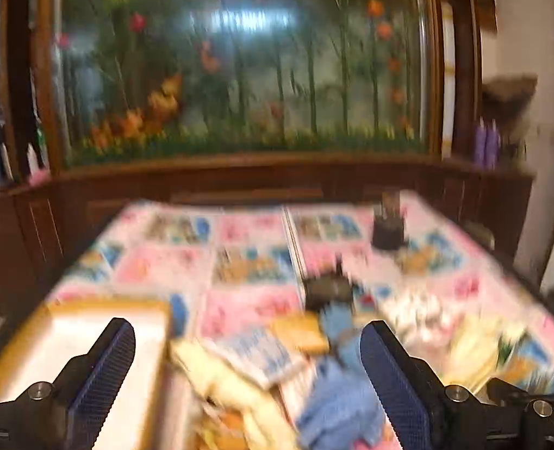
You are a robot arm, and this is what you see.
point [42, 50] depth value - 107 centimetres
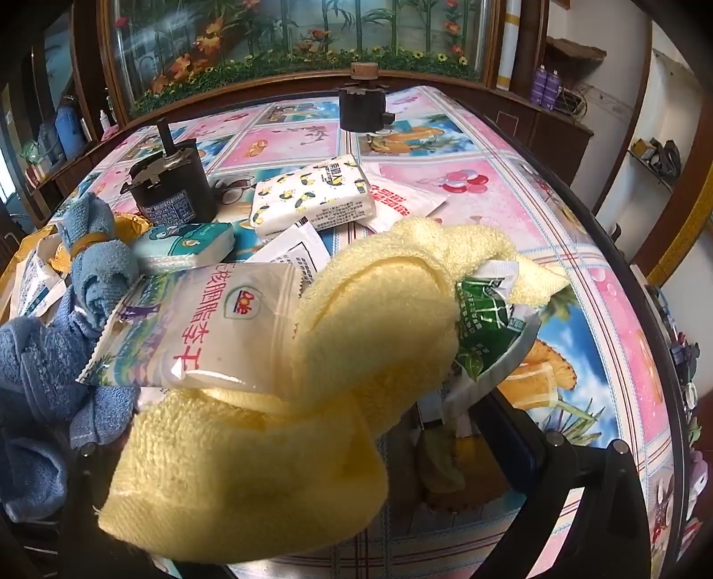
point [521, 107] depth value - 81 centimetres
